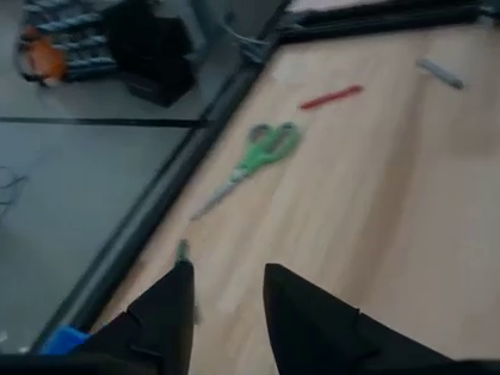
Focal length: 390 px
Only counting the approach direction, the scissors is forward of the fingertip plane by 0.436m.
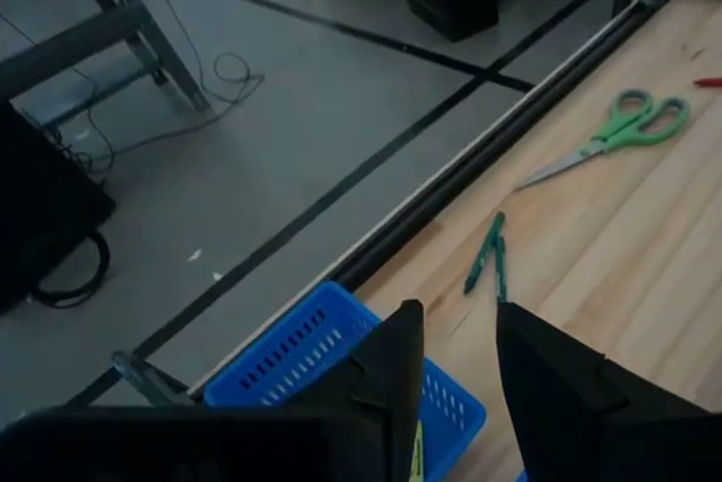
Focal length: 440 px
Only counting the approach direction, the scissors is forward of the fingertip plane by 0.347m.
